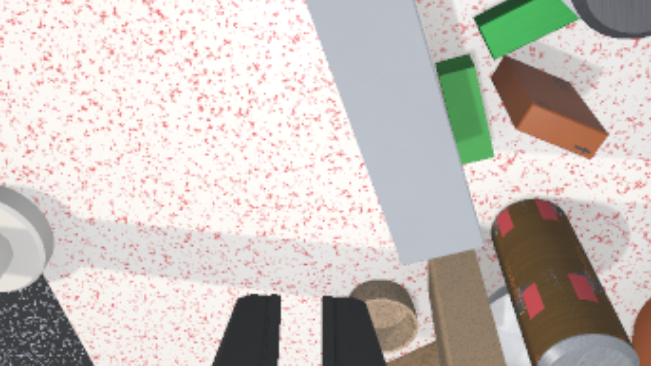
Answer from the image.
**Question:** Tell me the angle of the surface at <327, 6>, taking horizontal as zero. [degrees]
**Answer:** 0 degrees

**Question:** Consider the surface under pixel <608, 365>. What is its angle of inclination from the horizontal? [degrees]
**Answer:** 0 degrees

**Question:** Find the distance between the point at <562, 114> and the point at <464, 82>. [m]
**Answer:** 0.065 metres

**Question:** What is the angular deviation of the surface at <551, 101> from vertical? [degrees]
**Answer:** 1 degree

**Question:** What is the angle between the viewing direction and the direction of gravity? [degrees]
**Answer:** 32 degrees

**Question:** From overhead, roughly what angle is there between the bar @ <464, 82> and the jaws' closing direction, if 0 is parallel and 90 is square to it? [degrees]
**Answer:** 71 degrees

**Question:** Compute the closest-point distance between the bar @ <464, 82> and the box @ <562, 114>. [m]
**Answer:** 0.009 metres

